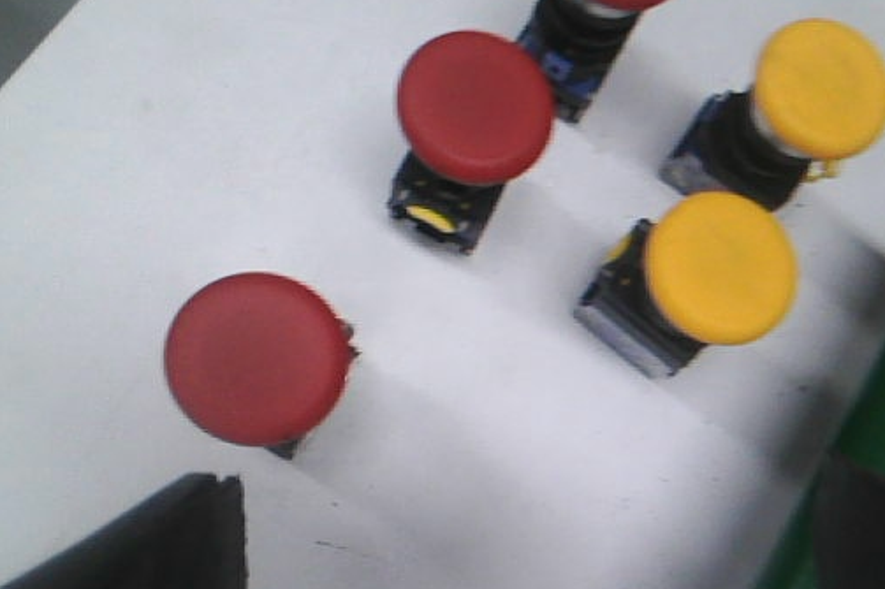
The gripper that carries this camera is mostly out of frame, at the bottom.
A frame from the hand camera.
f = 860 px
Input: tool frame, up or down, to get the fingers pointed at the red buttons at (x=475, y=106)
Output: Go up.
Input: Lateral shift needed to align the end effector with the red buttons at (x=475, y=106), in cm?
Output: Approximately 1 cm to the left.
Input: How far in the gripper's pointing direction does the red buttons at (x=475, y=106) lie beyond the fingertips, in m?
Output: 0.11 m in the pointing direction.
